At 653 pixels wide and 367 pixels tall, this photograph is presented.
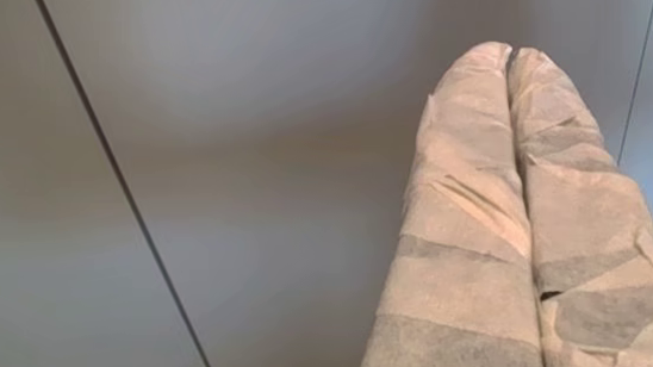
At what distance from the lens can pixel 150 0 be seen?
1.752ft

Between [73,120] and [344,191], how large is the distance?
0.243 m

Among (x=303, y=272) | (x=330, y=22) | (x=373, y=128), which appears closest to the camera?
(x=330, y=22)

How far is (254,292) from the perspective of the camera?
81.5 centimetres

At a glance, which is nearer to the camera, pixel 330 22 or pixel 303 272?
pixel 330 22

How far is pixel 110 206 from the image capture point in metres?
0.676

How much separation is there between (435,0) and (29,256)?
0.400 meters

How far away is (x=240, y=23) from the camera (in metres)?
0.562

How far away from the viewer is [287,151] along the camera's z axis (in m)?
0.672

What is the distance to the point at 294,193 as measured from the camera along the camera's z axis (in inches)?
28.13

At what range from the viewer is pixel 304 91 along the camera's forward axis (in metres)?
0.624

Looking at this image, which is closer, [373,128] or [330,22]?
[330,22]

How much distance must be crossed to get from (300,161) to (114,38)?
0.196 meters

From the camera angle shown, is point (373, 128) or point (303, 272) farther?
point (303, 272)

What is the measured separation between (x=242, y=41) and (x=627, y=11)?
0.323 metres

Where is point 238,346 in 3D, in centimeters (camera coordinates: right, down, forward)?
(-9.3, 17.3, 88.7)

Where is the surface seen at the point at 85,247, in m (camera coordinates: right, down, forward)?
(-0.202, 0.051, 0.706)

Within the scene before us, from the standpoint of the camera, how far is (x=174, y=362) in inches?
34.72

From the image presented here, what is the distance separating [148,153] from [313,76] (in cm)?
14.3

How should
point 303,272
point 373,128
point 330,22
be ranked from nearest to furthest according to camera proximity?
1. point 330,22
2. point 373,128
3. point 303,272

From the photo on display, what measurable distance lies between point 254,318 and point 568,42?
43.6 centimetres

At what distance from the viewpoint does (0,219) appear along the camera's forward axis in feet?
2.160

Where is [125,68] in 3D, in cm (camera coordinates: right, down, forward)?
(-14.0, -8.3, 57.2)
